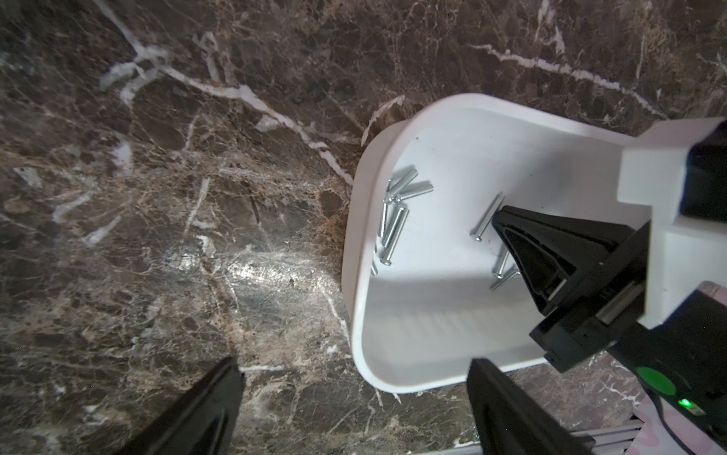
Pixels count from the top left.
whats the distance gripper tips -> the screw @ 397,228
Answer in millimetres. around 116 millimeters
